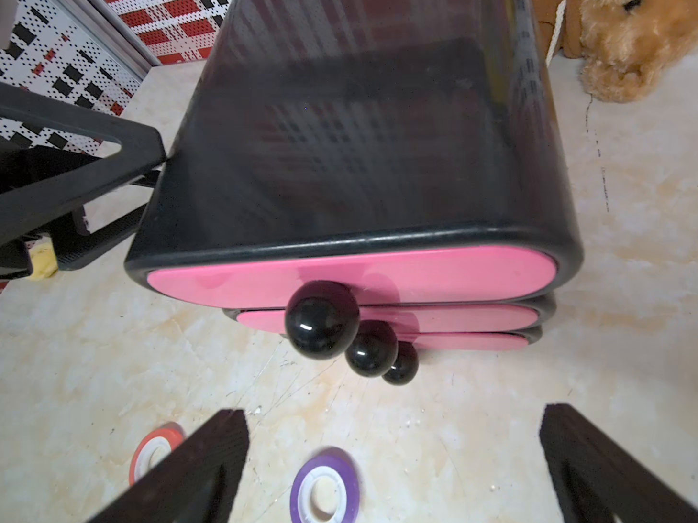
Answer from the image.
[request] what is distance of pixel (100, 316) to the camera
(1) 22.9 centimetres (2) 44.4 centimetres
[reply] 2
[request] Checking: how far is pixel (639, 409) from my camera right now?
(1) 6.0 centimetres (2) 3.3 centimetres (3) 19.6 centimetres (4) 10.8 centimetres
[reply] 3
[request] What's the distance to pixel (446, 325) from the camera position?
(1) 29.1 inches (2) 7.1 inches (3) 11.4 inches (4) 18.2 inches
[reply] 2
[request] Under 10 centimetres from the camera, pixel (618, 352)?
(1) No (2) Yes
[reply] 1
